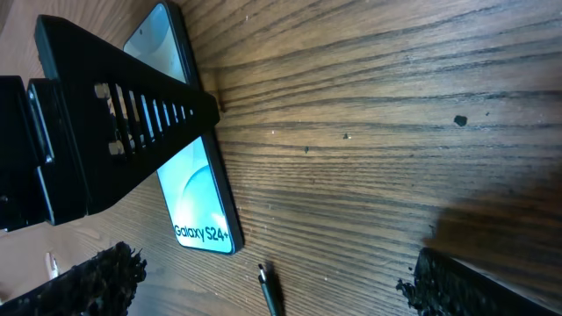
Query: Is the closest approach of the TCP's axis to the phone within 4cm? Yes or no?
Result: No
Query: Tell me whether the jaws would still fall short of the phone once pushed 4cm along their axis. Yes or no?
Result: Yes
